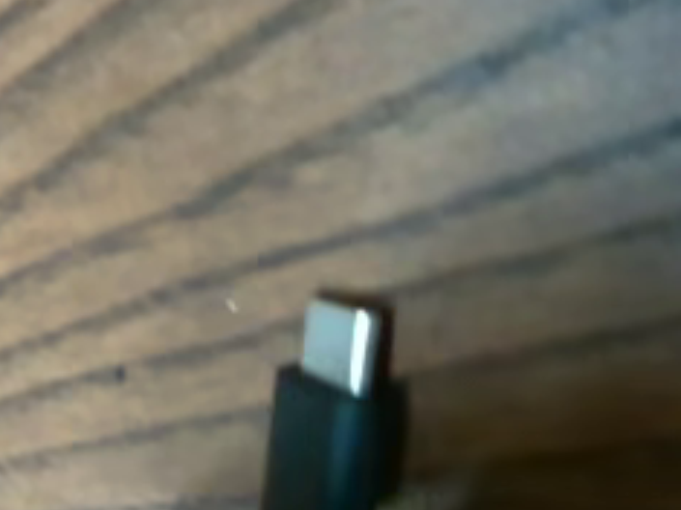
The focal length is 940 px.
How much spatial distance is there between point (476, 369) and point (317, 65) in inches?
1.16

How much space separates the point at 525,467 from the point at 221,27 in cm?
4.8

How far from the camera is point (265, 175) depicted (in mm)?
88

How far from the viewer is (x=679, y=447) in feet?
0.25

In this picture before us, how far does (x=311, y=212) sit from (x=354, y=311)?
1.0 centimetres

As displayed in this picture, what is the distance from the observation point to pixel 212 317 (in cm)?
9.6

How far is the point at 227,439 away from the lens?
0.327 feet

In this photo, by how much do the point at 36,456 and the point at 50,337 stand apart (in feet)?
0.06

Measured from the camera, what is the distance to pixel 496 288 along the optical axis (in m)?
0.08

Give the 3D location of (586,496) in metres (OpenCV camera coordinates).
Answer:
(0.021, 0.021, 0.081)

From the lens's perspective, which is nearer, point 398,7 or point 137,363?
point 398,7

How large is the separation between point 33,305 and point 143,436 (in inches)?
0.81

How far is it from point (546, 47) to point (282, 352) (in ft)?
0.13

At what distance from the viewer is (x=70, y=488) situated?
0.381ft

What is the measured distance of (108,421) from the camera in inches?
4.27

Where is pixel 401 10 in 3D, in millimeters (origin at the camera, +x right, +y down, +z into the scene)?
(5, -19, 77)

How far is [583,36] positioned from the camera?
0.232ft

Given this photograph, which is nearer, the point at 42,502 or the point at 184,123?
the point at 184,123

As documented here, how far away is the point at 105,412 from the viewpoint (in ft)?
0.36

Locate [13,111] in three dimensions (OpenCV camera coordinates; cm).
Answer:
(-3.6, -1.6, 10.2)
